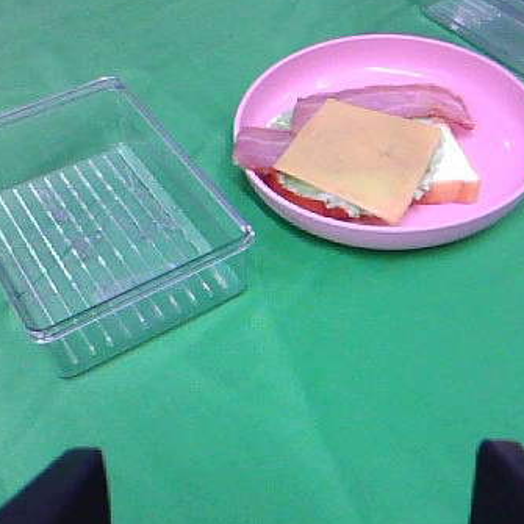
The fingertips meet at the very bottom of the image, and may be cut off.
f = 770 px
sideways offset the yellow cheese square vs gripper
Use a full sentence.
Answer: The TCP must translate sideways to align with the yellow cheese square, by 6 cm to the right.
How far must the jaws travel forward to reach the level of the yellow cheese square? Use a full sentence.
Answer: The approach-axis offset between the TCP and the yellow cheese square is 39 cm.
